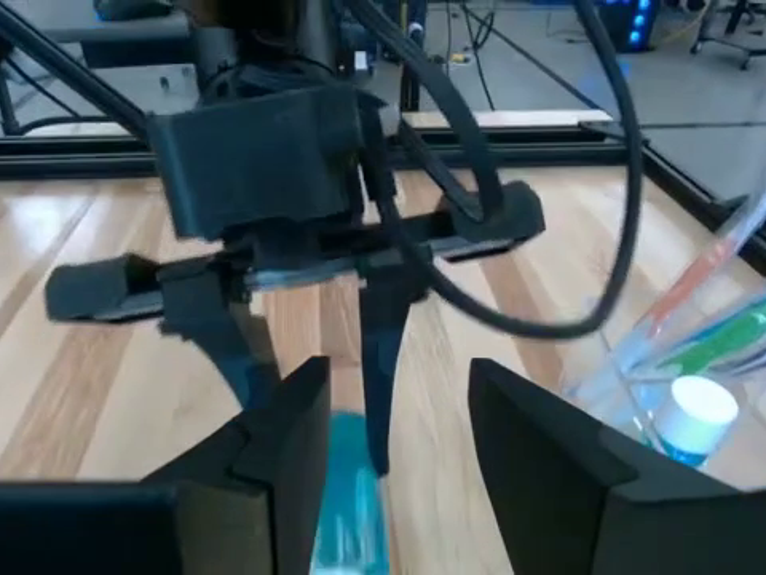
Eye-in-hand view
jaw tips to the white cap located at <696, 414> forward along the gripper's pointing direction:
6.5 cm.
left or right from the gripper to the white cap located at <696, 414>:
Right.
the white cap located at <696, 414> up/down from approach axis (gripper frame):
5.4 cm down.
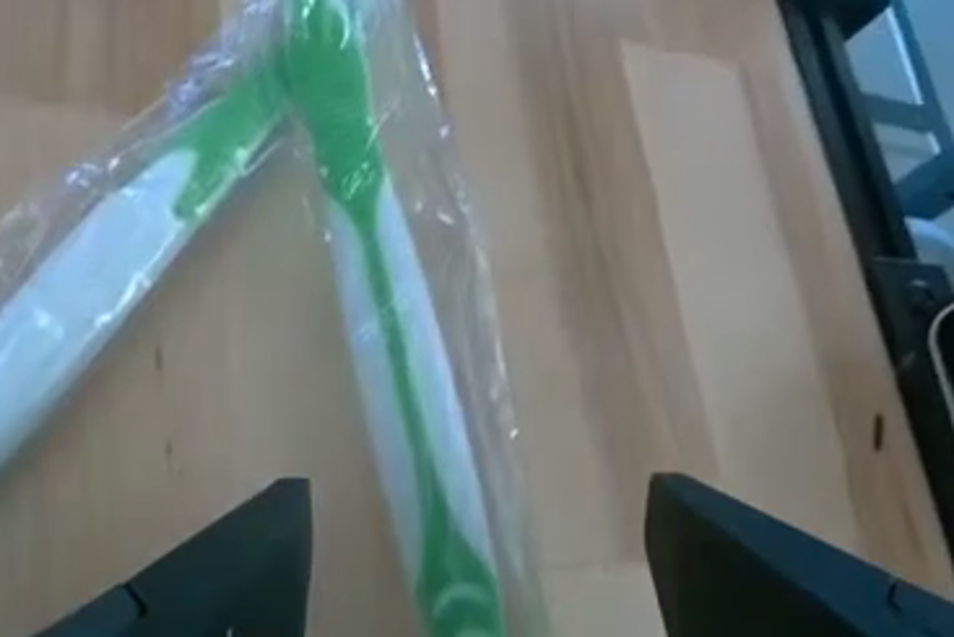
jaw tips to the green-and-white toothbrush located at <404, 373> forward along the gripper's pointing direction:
2.1 cm.
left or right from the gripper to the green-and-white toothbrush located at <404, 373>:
Left.
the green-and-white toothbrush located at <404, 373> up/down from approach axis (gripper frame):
0.9 cm up.
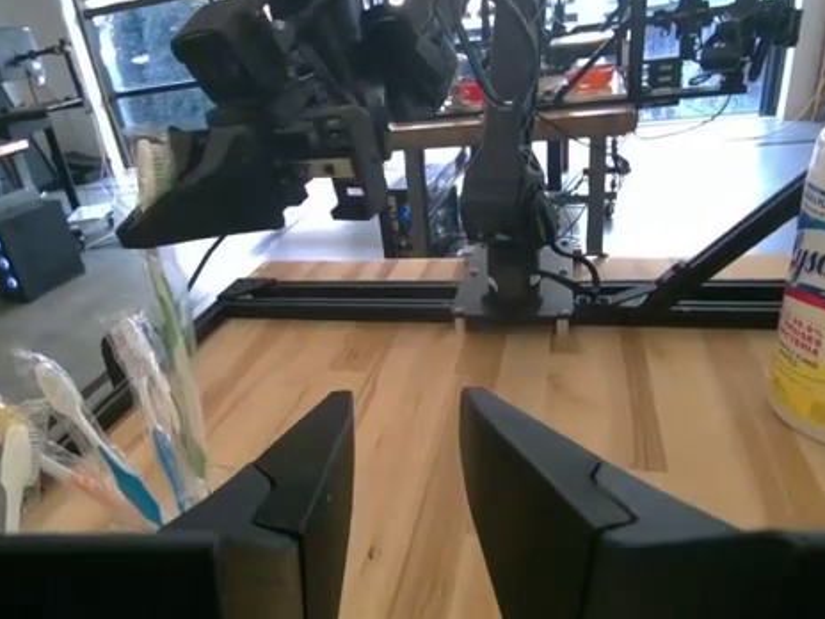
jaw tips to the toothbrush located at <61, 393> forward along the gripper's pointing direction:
16.5 cm.
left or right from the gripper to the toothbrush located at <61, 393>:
Left.
